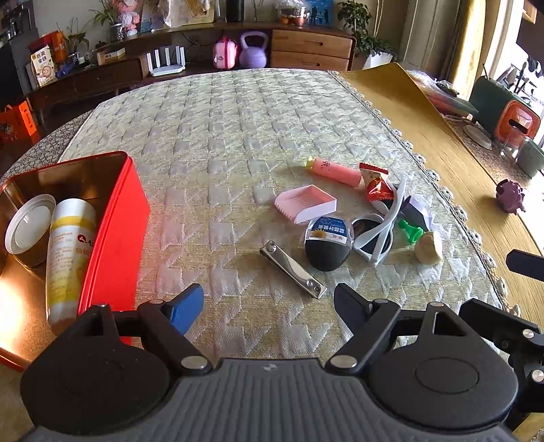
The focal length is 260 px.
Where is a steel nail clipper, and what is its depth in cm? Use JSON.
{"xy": [292, 269], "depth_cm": 18.9}
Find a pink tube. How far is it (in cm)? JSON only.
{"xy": [335, 170], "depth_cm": 25.5}
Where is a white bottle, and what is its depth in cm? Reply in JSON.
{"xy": [69, 251], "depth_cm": 13.3}
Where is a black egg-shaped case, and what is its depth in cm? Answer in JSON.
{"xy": [327, 245], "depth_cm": 19.4}
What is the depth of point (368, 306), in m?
0.099
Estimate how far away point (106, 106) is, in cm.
38.3
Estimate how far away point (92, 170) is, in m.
0.190
